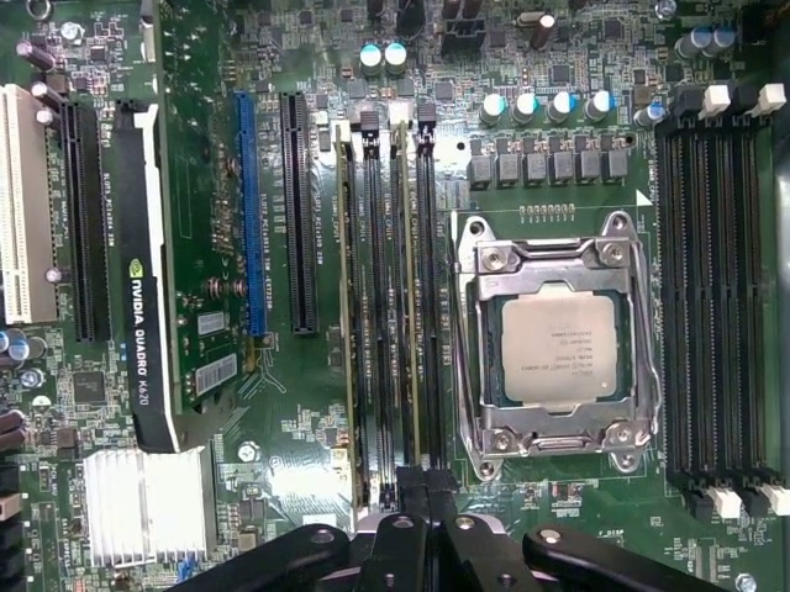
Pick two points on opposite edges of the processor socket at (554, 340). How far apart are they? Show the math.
Physical span: about 8.3 cm
Opposite edges: (550, 239), (560, 455)
Span in the image = sqrt((560 - 550)^2 + (455 - 239)^2) = 216 px
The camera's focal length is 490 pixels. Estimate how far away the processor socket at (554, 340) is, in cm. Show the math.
Depth = focal length * physical span / span in the image = 490 * 8.3 / 216 = 18.8 cm
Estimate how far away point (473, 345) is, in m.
0.187
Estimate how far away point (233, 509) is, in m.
0.191
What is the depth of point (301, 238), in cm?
18.0
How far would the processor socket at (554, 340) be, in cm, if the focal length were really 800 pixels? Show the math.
Depth = focal length * physical span / span in the image = 800 * 8.3 / 216 = 30.7 cm
